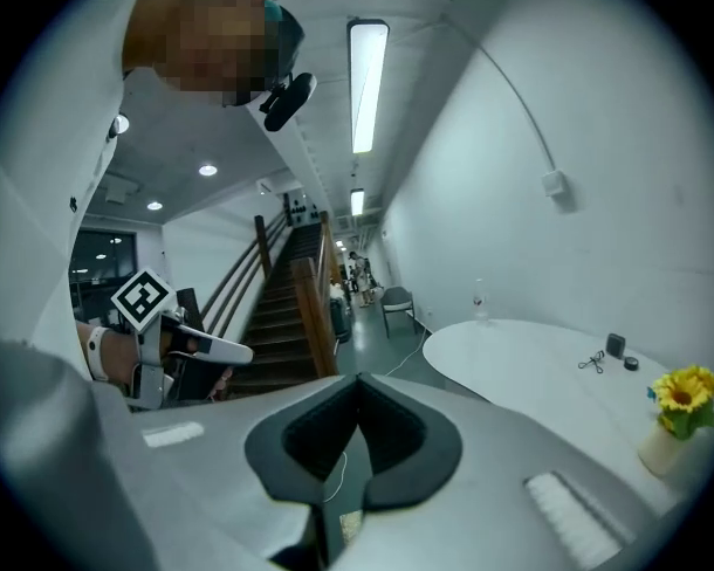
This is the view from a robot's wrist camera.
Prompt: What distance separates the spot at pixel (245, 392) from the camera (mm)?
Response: About 1674 millimetres.

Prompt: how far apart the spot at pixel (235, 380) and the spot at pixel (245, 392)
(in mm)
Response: About 219 millimetres.

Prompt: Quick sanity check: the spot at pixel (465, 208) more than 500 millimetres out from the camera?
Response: Yes.

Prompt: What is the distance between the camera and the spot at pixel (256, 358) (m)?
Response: About 1.977 metres.

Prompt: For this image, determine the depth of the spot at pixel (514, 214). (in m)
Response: About 0.661 metres.

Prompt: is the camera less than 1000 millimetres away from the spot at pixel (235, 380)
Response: No.

